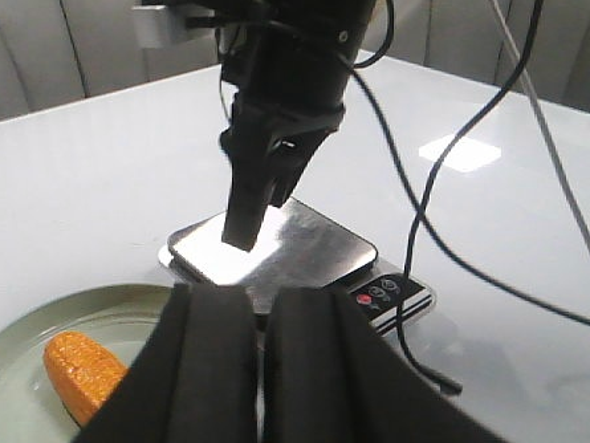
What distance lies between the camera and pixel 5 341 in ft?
1.52

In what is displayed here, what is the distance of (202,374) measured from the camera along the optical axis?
0.288 feet

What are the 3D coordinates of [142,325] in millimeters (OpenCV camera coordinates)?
(-118, 80, 504)

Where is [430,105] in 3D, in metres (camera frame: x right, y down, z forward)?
(0.191, -0.164, 0.922)

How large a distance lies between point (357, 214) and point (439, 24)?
2.185ft

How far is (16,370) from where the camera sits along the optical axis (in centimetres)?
45.6

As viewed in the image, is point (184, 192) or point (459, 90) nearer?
point (184, 192)

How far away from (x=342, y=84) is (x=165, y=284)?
0.905 feet

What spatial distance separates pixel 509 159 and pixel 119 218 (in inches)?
17.79

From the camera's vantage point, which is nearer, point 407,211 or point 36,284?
point 36,284

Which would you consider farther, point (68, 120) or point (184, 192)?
point (68, 120)

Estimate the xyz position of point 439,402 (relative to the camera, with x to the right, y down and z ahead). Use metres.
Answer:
(0.017, 0.022, 0.081)

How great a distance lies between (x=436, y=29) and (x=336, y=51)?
3.013 feet

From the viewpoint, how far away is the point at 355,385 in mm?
86

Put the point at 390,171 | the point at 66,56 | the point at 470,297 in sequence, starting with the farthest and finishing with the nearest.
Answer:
the point at 66,56 > the point at 390,171 > the point at 470,297

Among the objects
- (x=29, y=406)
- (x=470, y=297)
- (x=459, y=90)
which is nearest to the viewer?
(x=29, y=406)

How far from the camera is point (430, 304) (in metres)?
0.51

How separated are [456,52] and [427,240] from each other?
707mm

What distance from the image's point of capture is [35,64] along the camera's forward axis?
3.768ft

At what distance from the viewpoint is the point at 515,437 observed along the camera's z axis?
17.18 inches

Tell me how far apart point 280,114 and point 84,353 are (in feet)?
0.68

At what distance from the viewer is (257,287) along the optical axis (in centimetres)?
49.9

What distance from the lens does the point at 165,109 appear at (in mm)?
907
